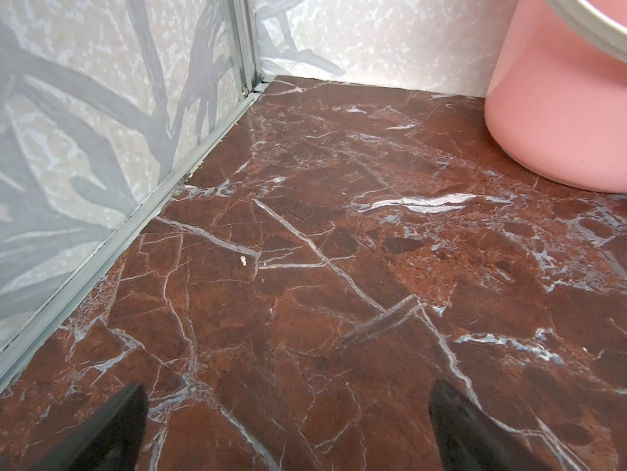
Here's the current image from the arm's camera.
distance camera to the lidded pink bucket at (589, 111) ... 21.5 centimetres
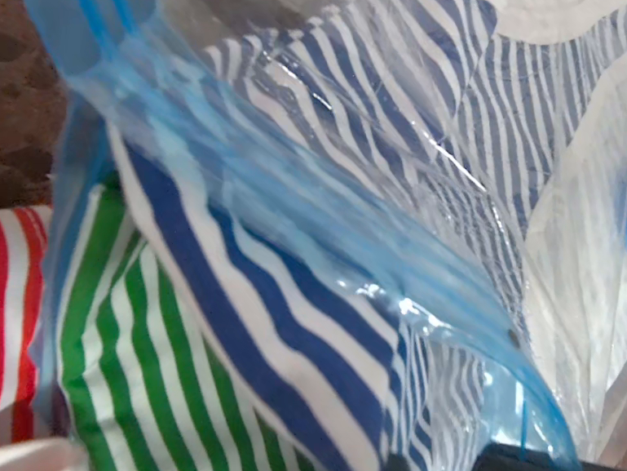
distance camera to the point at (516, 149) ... 22.7 centimetres
